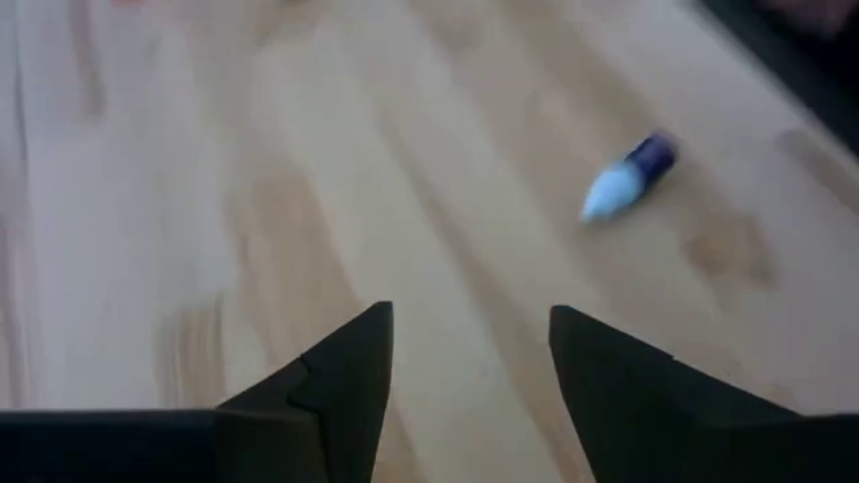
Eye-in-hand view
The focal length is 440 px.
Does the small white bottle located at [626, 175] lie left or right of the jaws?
right
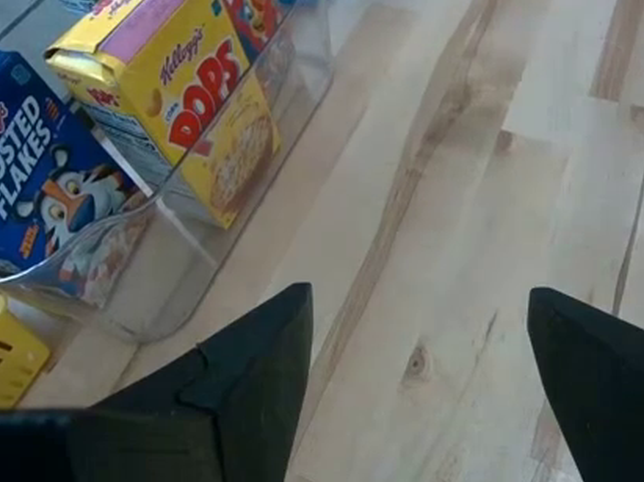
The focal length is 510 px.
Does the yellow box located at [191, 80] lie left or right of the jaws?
left
